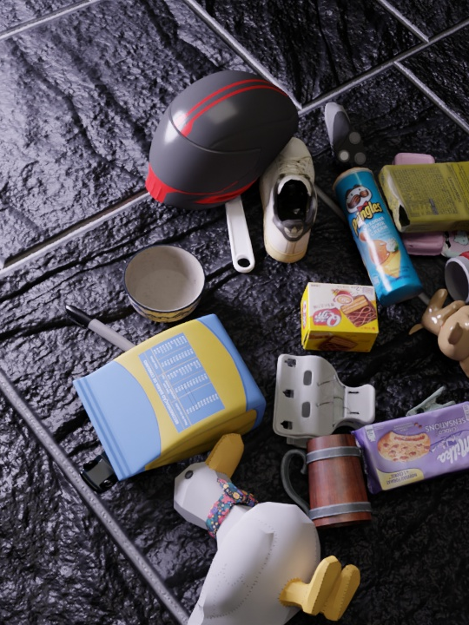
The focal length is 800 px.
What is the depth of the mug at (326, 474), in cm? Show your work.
Edges: (327, 435), (327, 527)
True size parallel to the image plane ≈ 12.2 cm
Size in pixels = 527 - 435 = 92 px
Depth = focal length * true size / size in pixels = 800 * 12.2 / 92 = 106.1 cm
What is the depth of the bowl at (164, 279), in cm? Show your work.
Edges: (123, 282), (205, 282)
True size parallel to the image plane ≈ 11.8 cm
Size in pixels = 205 - 123 = 82 px
Depth = focal length * true size / size in pixels = 800 * 11.8 / 82 = 115.1 cm
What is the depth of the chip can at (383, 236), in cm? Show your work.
Edges: (349, 169), (402, 300)
True size parallel to the image plane ≈ 22.6 cm
Size in pixels = sqrt((402 - 349)^2 + (300 - 169)^2) = 141 px
Depth = focal length * true size / size in pixels = 800 * 22.6 / 141 = 128.2 cm
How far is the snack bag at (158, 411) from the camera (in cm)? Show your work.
Edges: (86, 472), (260, 390)
True size parallel to the image plane ≈ 25.4 cm
Size in pixels = sqrt((260 - 86)^2 + (472 - 390)^2) = 192 px
Depth = focal length * true size / size in pixels = 800 * 25.4 / 192 = 105.8 cm
